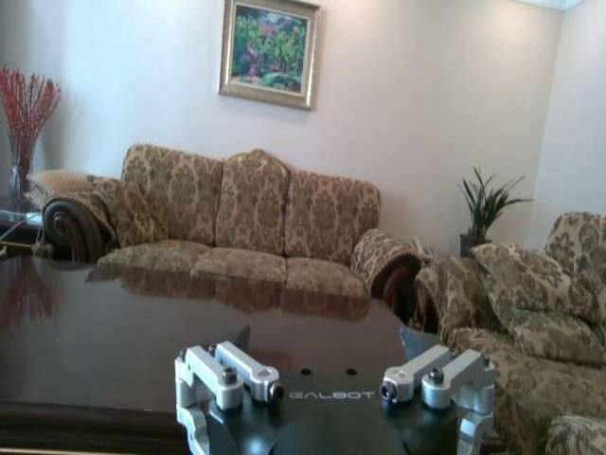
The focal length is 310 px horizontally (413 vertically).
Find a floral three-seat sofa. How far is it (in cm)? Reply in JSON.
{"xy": [246, 217], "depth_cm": 244.9}
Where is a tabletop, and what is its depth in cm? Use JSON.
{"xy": [141, 323], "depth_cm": 101.5}
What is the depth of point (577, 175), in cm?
254.9
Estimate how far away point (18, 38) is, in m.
2.52
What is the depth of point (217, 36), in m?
2.63
